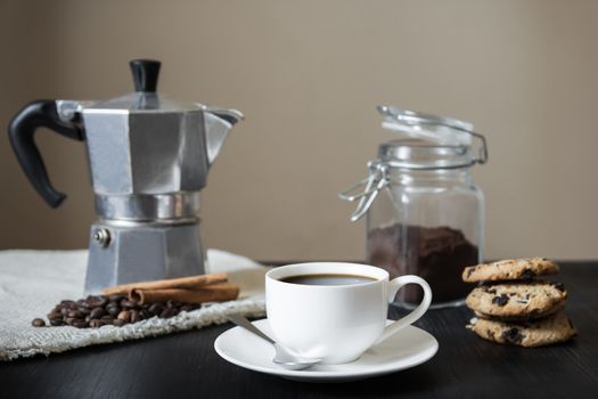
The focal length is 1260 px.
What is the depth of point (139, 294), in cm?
93.0
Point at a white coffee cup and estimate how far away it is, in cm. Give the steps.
Location: (335, 309)
Edge pixels: (267, 312), (428, 306)
Size in pixels = √((428 − 267)² + (312 − 306)²) = 161 px
Actual size ≈ 9.9 cm
Distance from the camera = focal length × actual size ÷ size in pixels = 1260 × 9.9 ÷ 161 = 77.5 cm
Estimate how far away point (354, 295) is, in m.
0.767
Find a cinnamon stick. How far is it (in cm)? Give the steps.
Location: (169, 284)
Edge pixels: (103, 291), (227, 277)
Size in pixels = √((227 − 103)² + (291 − 277)²) = 125 px
Actual size ≈ 9.4 cm
Distance from the camera = focal length × actual size ÷ size in pixels = 1260 × 9.4 ÷ 125 = 94.8 cm
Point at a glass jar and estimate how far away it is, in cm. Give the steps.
Location: (423, 204)
Edge pixels: (420, 113), (432, 307)
Size in pixels = √((432 − 420)² + (307 − 113)²) = 194 px
Actual size ≈ 15.1 cm
Distance from the camera = focal length × actual size ÷ size in pixels = 1260 × 15.1 ÷ 194 = 98.1 cm
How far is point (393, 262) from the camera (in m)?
0.976
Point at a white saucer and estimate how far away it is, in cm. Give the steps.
Location: (358, 369)
Edge pixels: (216, 351), (431, 356)
Size in pixels = √((431 − 216)² + (356 − 351)²) = 215 px
Actual size ≈ 13.3 cm
Distance from the camera = focal length × actual size ÷ size in pixels = 1260 × 13.3 ÷ 215 = 77.9 cm
